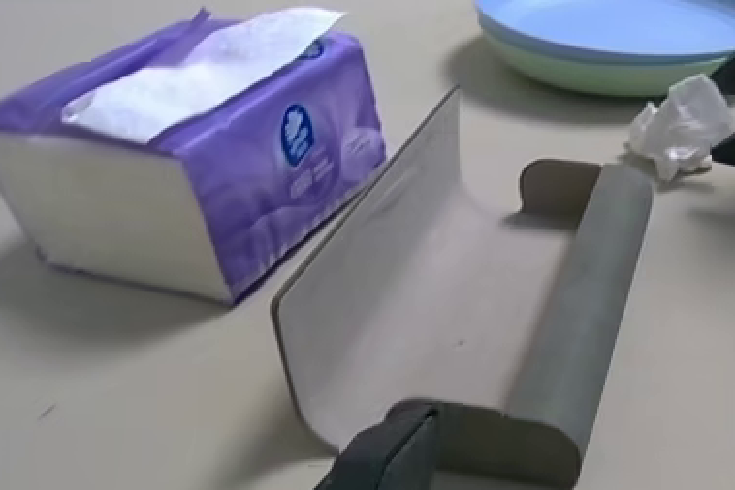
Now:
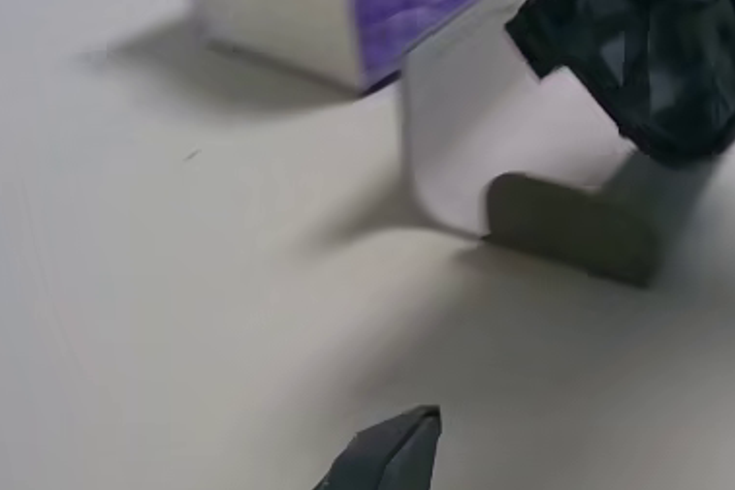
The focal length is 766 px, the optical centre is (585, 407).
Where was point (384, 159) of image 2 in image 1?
[267, 379]
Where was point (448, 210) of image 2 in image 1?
[347, 432]
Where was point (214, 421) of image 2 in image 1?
out of view
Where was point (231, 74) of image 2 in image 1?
[82, 300]
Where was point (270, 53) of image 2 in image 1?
[123, 272]
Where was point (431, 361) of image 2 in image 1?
out of view
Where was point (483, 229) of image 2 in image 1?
hidden
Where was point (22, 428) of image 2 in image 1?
out of view
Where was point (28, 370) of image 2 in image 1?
out of view
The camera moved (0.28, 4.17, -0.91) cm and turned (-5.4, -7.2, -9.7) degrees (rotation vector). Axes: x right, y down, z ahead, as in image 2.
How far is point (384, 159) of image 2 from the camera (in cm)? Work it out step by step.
Same point in image 1: (267, 379)
Lens distortion: small
Corrected for the turn = (267, 379) rotated by (5.4, 7.2, 9.7) degrees = (386, 265)
Shift in y = 265 - 159 = 106 px
Pixels from centre = 265 - 407 = -142 px
Depth = (focal length · move down - pixels from centre · move ahead) / shift = (766 · 4.17 - (-142) · (-0.91)) / 106 = (3194.22 - 129.22) / 106 = 3065 / 106 = 28.9 cm
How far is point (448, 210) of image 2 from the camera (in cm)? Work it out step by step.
Same point in image 1: (347, 432)
Lens distortion: small
Corrected for the turn = (347, 432) rotated by (5.4, 7.2, 9.7) degrees = (453, 329)
Shift in y = 329 - 210 = 119 px
Pixels from centre = 329 - 407 = -78 px
Depth = (focal length · move down - pixels from centre · move ahead) / shift = (766 · 4.17 - (-78) · (-0.91)) / 119 = (3194.22 - 70.98) / 119 = 3123.24 / 119 = 26.2 cm
